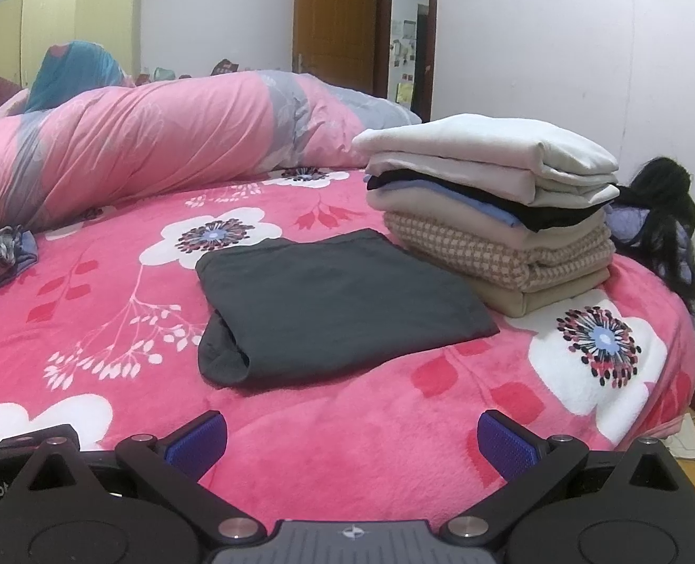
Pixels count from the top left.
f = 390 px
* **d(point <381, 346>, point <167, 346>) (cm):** 21
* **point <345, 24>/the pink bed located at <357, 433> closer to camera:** pink bed located at <357, 433>
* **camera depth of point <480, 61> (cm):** 157
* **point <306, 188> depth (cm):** 88
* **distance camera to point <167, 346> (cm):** 36
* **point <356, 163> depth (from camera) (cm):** 105
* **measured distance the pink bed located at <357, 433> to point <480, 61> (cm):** 185
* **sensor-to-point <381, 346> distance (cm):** 34
